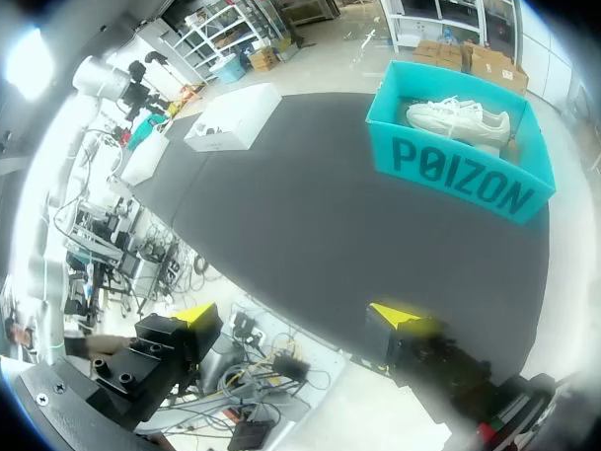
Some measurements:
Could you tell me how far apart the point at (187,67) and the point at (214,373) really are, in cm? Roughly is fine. That's roughly 571 cm.
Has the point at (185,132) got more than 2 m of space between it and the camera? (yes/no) No
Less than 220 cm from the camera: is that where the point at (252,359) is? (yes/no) Yes
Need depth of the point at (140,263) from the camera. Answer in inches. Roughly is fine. That's 62 in.
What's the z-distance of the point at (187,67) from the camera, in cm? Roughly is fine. The point at (187,67) sits about 336 cm away.
